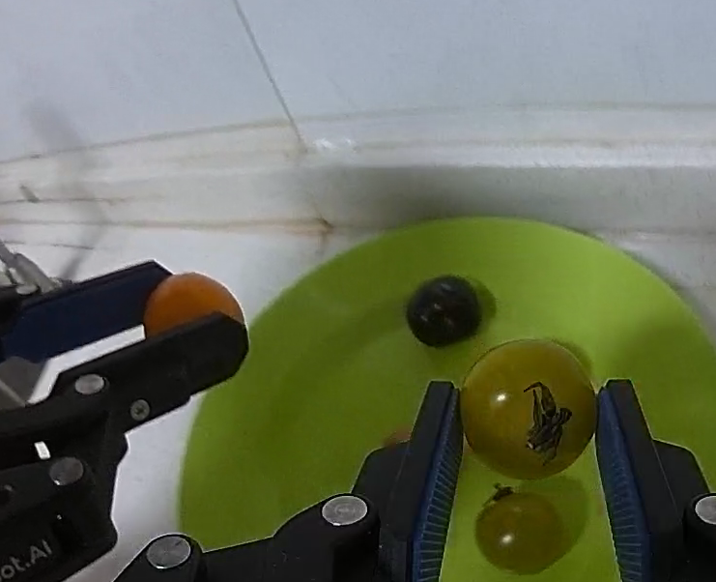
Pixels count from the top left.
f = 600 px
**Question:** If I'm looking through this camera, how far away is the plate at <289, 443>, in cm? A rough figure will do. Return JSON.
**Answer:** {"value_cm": 25}

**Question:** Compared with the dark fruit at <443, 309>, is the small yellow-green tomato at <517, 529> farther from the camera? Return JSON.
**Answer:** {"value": false}

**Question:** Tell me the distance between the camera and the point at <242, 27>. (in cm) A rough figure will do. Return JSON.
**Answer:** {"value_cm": 25}

